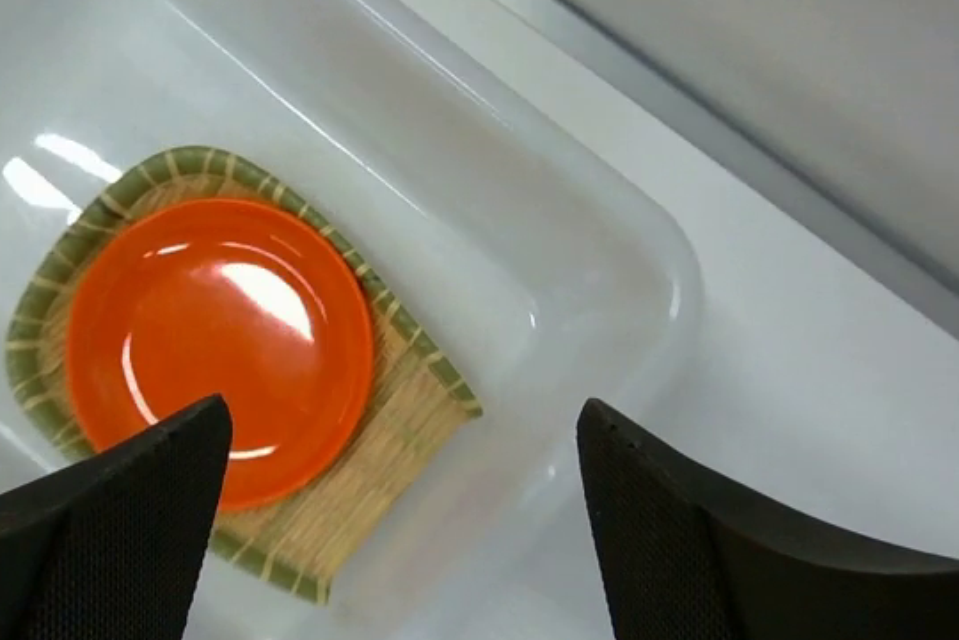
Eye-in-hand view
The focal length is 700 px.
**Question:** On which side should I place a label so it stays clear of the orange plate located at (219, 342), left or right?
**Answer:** right

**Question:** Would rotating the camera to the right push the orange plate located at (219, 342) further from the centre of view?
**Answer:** yes

